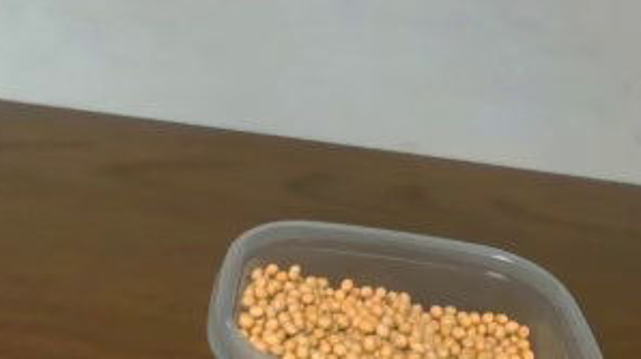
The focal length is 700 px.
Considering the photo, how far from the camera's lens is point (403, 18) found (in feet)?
1.906

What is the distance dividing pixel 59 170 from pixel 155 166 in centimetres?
7.2

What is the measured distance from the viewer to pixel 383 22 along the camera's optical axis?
1.910 feet

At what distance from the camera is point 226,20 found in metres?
0.579

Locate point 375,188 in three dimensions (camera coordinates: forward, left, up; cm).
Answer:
(55.4, -4.2, -0.8)

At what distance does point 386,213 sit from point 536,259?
109 mm

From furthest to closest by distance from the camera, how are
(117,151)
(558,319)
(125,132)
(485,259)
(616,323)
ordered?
1. (125,132)
2. (117,151)
3. (616,323)
4. (485,259)
5. (558,319)

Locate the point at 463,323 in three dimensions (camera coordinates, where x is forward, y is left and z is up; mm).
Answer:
(326, -66, -68)

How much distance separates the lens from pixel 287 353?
0.275m

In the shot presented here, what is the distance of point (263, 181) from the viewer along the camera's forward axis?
21.22 inches

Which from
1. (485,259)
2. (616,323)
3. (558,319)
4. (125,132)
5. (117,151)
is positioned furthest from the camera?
(125,132)

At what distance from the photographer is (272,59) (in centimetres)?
59.3

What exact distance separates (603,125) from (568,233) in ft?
0.451

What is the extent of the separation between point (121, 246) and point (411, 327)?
205mm

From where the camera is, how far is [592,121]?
0.622m

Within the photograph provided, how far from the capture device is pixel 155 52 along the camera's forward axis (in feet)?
1.932

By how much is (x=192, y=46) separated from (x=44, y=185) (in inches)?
7.03

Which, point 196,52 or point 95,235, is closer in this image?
point 95,235

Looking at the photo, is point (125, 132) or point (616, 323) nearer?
point (616, 323)

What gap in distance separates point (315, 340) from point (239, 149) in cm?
31.8

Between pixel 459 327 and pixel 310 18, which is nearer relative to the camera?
pixel 459 327

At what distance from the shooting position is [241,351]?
251 millimetres

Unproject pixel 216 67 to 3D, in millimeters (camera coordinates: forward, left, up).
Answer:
(595, 89, 93)
